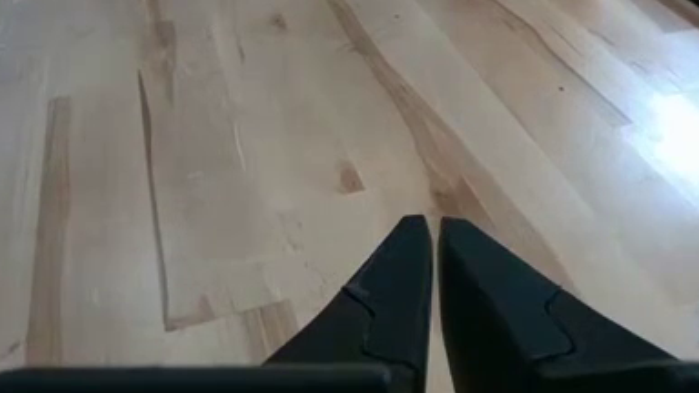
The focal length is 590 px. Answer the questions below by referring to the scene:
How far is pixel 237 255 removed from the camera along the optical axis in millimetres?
230

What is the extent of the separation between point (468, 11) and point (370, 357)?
34.2 cm

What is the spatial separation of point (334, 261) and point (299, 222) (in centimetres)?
2.4

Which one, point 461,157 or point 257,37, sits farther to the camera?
point 257,37

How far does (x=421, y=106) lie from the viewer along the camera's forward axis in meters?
0.295

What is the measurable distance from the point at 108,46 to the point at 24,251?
149mm

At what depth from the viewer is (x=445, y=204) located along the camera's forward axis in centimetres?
24.7

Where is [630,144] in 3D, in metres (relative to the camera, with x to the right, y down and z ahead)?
(0.135, -0.025, 0.273)

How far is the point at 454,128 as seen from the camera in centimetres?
28.3

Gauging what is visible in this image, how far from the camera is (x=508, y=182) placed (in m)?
0.256

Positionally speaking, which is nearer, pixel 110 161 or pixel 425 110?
pixel 110 161

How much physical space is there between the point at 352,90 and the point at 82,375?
0.278m

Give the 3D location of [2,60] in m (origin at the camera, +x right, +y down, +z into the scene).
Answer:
(-0.188, -0.074, 0.328)

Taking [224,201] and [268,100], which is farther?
[268,100]

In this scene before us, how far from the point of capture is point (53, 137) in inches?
11.06

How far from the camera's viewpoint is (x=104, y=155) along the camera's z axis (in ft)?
0.893

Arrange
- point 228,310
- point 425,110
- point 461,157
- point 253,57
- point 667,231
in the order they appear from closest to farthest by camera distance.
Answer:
point 228,310 → point 667,231 → point 461,157 → point 425,110 → point 253,57

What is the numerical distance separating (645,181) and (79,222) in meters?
0.240

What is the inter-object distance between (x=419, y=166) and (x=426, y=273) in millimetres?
185

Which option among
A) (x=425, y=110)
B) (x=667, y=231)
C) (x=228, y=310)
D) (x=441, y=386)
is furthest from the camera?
(x=425, y=110)

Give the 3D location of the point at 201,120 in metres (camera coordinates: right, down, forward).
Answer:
(-0.071, -0.037, 0.289)

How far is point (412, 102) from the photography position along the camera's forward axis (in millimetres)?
298

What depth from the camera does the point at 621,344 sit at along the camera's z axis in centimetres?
6.1
